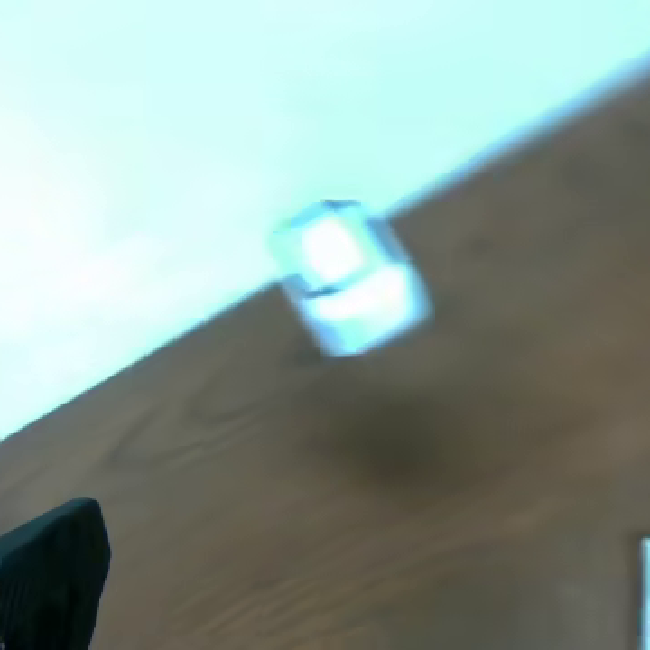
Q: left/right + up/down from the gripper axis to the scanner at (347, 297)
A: Go 0.029 meters left and 0.125 meters down.
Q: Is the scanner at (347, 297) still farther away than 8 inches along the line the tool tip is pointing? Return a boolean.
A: true
